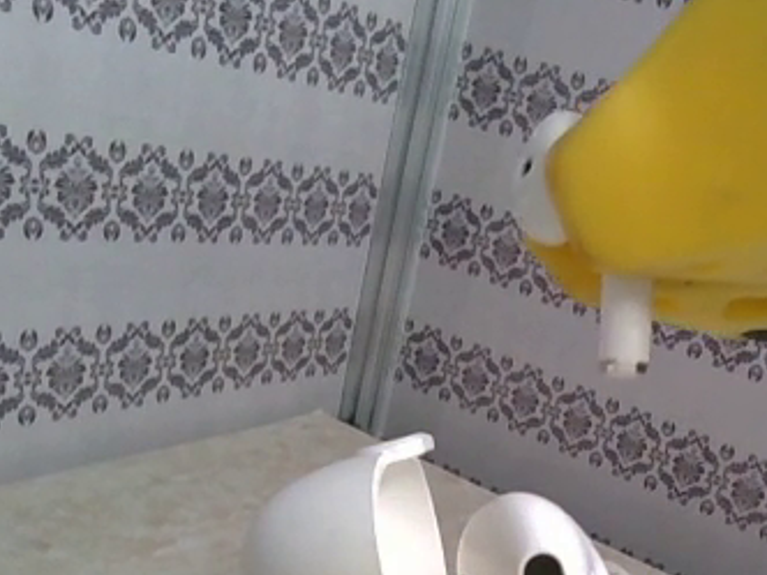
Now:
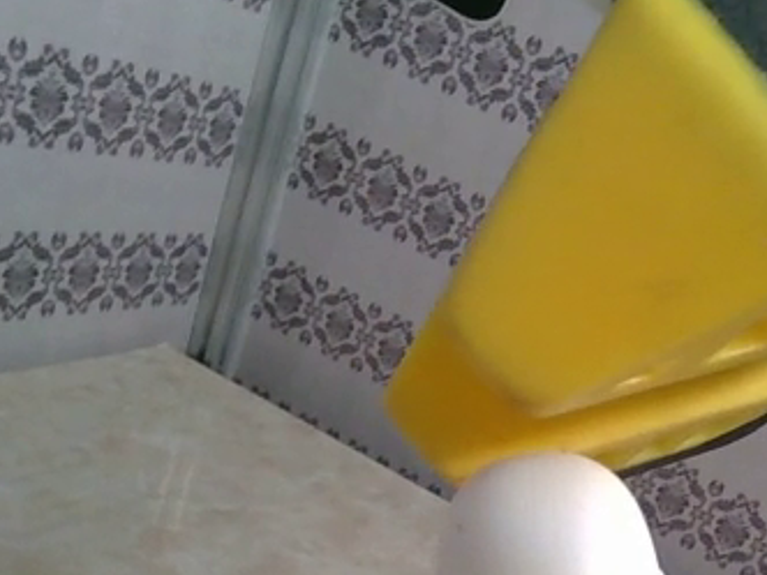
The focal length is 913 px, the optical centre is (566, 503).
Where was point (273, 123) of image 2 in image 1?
[404, 201]
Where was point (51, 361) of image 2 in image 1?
[223, 432]
